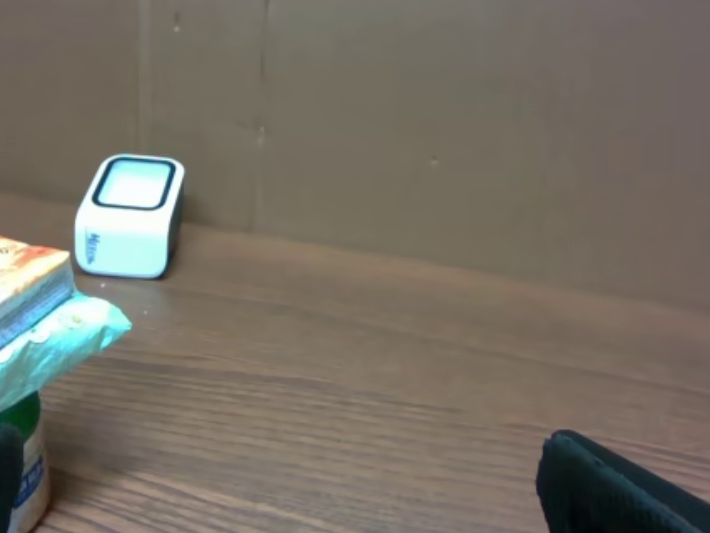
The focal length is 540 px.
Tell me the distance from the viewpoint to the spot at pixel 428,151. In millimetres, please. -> 580 millimetres.
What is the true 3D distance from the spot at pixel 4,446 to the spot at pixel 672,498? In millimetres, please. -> 98 millimetres.
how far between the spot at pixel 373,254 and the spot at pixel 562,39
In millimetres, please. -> 279 millimetres.
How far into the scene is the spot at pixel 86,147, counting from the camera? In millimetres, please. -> 622 millimetres.
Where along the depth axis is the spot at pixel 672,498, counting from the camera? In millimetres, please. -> 73 millimetres.
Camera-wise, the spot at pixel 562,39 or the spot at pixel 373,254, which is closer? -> The spot at pixel 562,39.
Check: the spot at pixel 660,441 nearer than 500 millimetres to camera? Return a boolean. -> True
